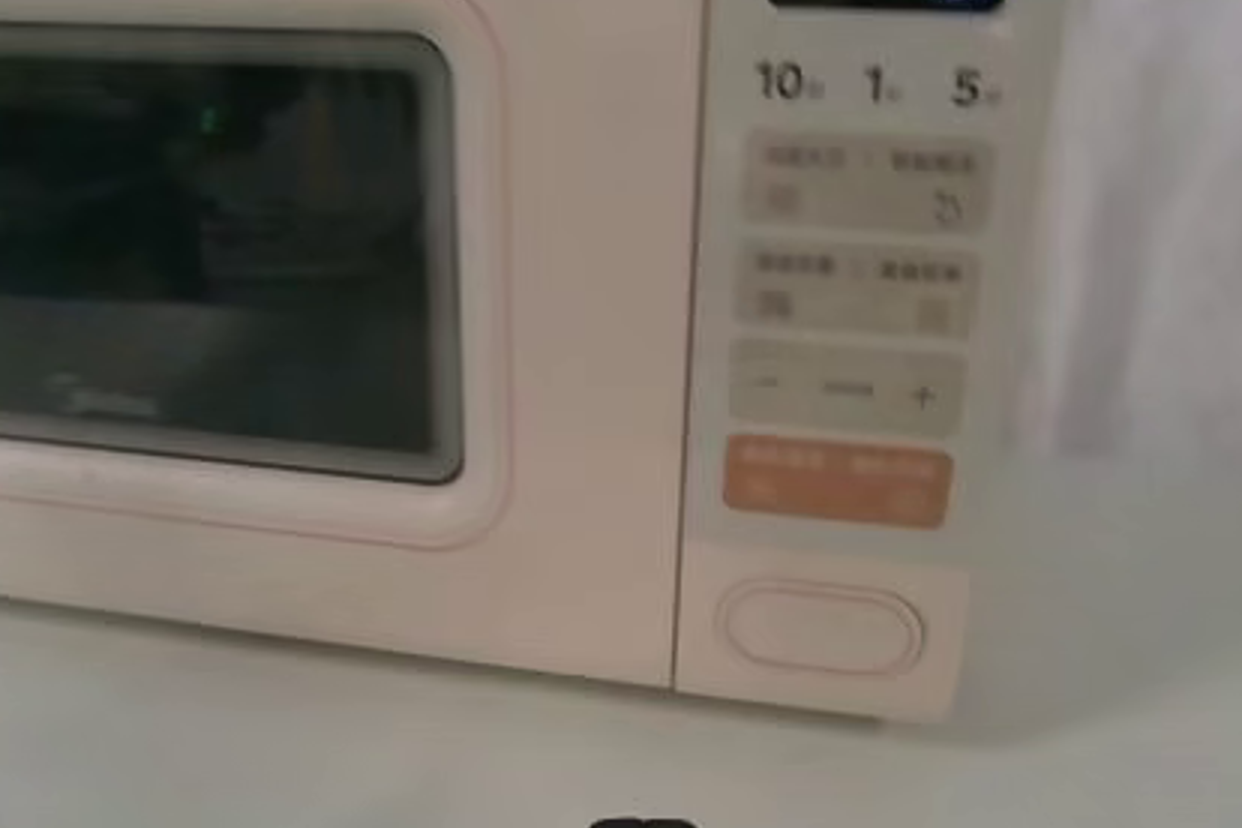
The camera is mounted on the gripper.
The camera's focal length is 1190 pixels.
the button length estimate:
5.7 centimetres
the button camera range:
32.9 centimetres
